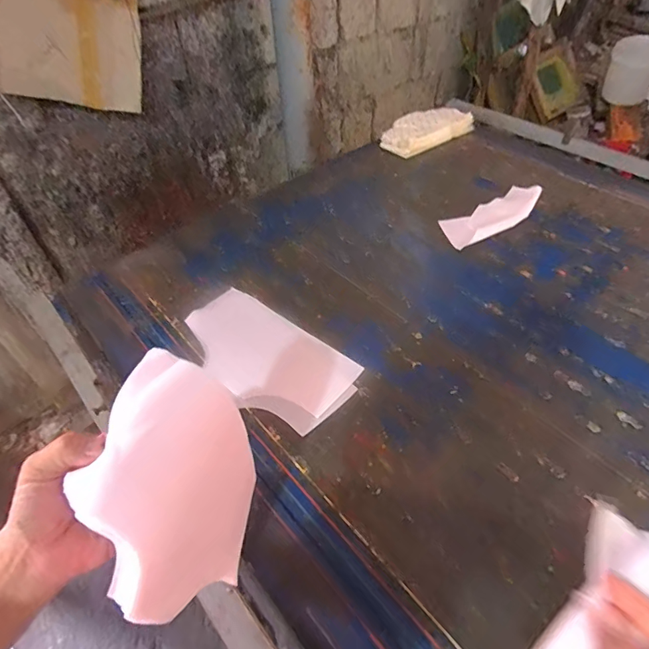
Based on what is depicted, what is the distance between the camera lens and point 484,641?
473 millimetres

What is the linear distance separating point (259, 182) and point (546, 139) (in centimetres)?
102.3

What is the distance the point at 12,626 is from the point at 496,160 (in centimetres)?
130.0

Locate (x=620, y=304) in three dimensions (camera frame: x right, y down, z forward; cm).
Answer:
(55.2, -3.7, 81.6)

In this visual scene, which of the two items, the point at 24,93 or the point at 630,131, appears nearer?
the point at 24,93

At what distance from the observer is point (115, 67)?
4.054ft

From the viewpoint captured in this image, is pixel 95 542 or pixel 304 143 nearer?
pixel 95 542

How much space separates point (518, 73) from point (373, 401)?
78.57 inches

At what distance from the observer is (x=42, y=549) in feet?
1.097

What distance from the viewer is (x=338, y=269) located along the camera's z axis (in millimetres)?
908

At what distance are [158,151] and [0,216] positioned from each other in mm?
513

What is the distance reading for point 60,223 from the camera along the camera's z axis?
4.634ft

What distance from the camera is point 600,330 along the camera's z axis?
772 millimetres

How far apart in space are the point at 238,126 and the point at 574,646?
1.701m

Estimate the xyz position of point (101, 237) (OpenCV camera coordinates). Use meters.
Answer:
(-0.771, -0.302, 1.514)

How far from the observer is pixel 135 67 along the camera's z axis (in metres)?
1.273

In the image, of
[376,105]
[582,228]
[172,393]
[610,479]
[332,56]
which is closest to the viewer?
[172,393]

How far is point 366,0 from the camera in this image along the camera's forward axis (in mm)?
1676

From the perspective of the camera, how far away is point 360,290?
863mm

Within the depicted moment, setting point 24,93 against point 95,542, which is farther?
point 24,93

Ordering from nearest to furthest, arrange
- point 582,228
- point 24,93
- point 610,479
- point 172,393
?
point 172,393 < point 610,479 < point 582,228 < point 24,93

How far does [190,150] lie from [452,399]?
133.2 centimetres

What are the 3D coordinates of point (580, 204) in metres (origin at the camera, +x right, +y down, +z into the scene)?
(0.610, -0.286, 1.039)
